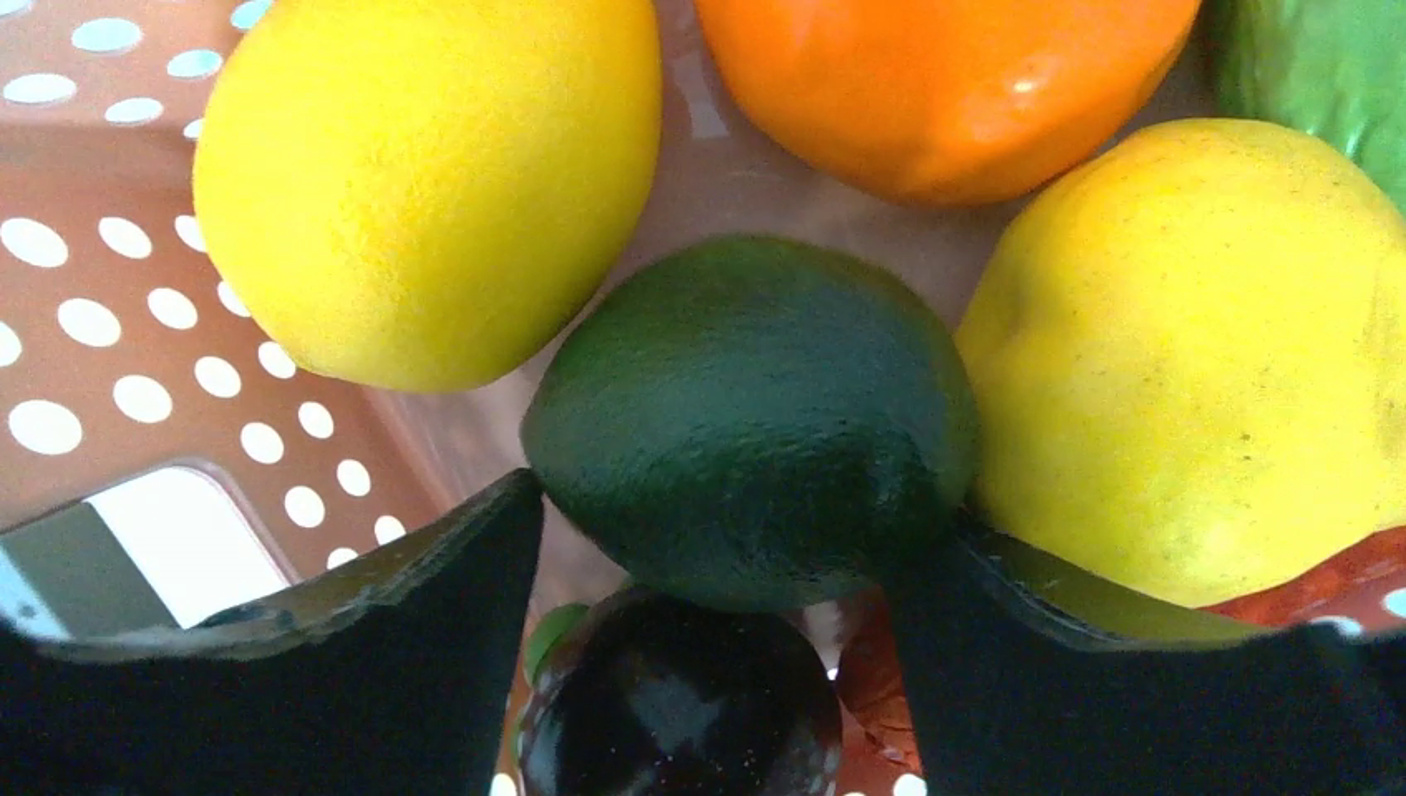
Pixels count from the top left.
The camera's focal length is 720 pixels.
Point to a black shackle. I don't see the black shackle anywhere in the frame.
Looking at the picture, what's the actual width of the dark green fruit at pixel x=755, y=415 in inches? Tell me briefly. Best guess: 2.2 in.
